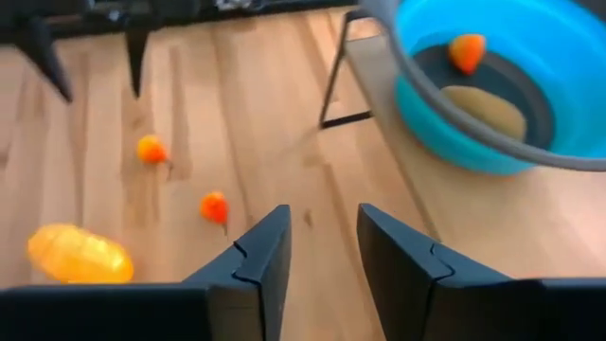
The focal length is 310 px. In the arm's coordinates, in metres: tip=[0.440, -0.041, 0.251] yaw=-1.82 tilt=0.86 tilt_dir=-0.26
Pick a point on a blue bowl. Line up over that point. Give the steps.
Blue bowl: at (543, 33)
Spot straight below the gripper: (307, 298)
Offset right in the image ≈ 0.201 m
Offset up in the image ≈ 0.196 m
Image right, in the arm's axes = (cos(yaw), sin(yaw)) = (cos(-1.82), sin(-1.82)) = (-0.247, -0.969)
Image up, in the arm's axes = (-sin(yaw), cos(yaw)) = (0.969, -0.247)
Move = offset right · image right + offset up · image up = 0.201 · (-0.247, -0.969) + 0.196 · (0.969, -0.247) = (0.140, -0.243) m
Target = tip + move = (0.440, -0.041) + (0.140, -0.243) = (0.580, -0.284) m
Distance to move = √(0.140² + (-0.243)²) = 0.280 m
Lined up before moving (within 0.02 m)? 0.280 ≥ 0.02, so no
